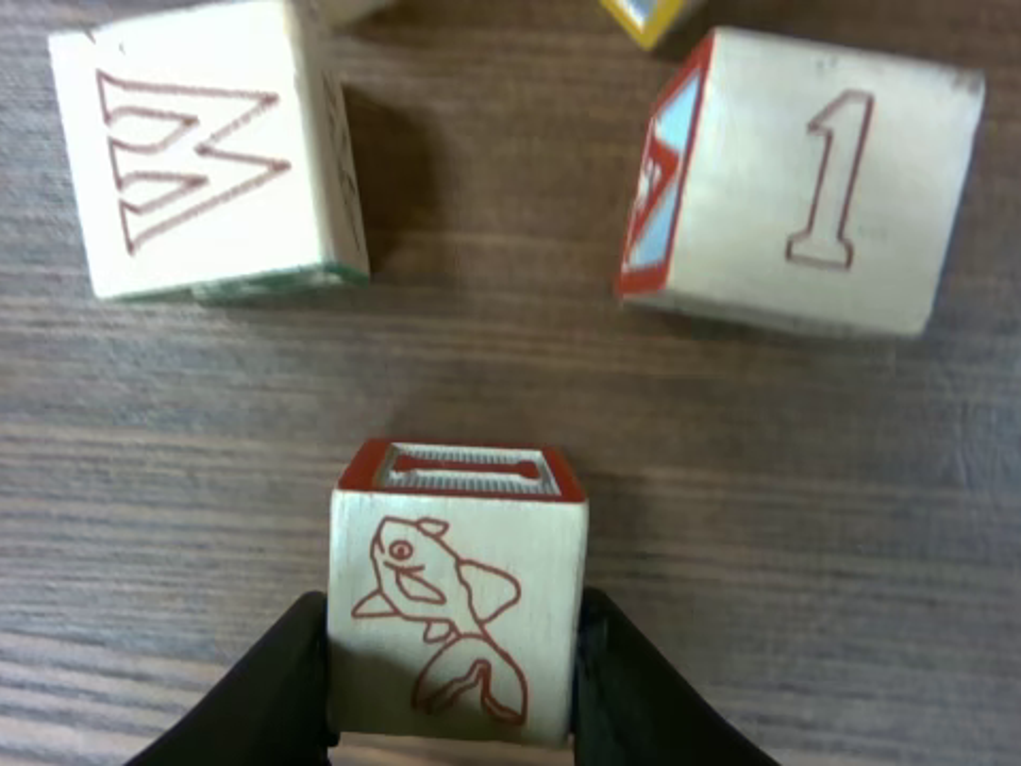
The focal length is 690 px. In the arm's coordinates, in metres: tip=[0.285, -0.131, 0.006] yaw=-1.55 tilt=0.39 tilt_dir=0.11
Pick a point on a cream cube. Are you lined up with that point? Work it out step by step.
Cream cube: pixel (809, 137)
Going straight down, the gripper lands at: (446, 629)
Error right in the image ≈ 0.040 m
Error up in the image ≈ 0.063 m
Image right, in the arm's axes = (cos(yaw), sin(yaw)) = (cos(-1.55), sin(-1.55)) = (0.021, -1.000)
Image up, in the arm's axes = (-sin(yaw), cos(yaw)) = (1.000, 0.021)
Move = error right * image right + error up * image up = 0.040 * (0.021, -1.000) + 0.063 * (1.000, 0.021) = (0.064, -0.039) m
Goal = tip + move = (0.285, -0.131) + (0.064, -0.039) = (0.349, -0.170) m
Length of the move = sqrt(0.064^2 + (-0.039)^2) = 0.075 m
Lined up (within 0.02 m)? 0.075 >= 0.02, so no
